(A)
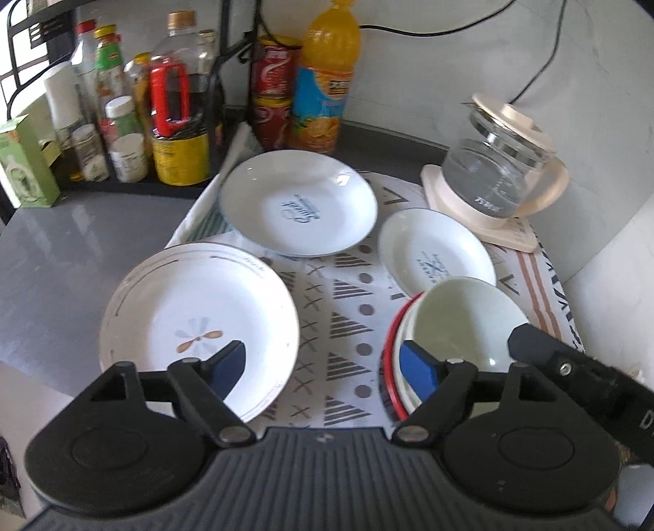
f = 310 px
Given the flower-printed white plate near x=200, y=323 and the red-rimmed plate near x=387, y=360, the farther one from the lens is the flower-printed white plate.
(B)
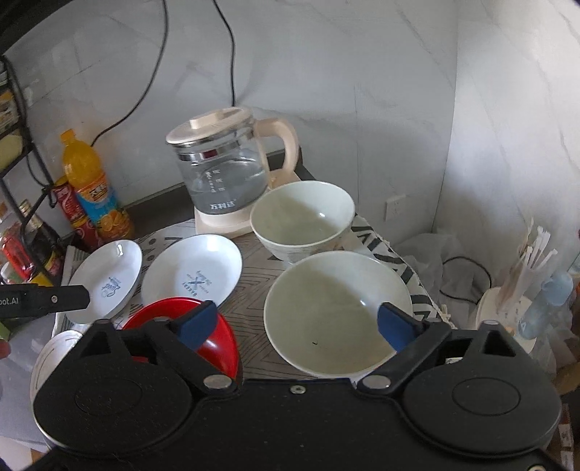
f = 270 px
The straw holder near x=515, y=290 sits 18.7 inches from the camera.
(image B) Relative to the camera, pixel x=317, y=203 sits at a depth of 17.4 inches.
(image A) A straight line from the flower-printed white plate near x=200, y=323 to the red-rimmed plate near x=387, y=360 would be 7.5 inches long.
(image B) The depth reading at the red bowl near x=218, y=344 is 11.1 inches.
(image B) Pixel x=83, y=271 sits 16.7 inches from the camera.
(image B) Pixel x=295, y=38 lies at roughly 18.0 inches from the camera.
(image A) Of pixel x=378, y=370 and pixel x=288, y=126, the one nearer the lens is pixel x=378, y=370.
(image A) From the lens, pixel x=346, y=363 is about 12.0 inches away.
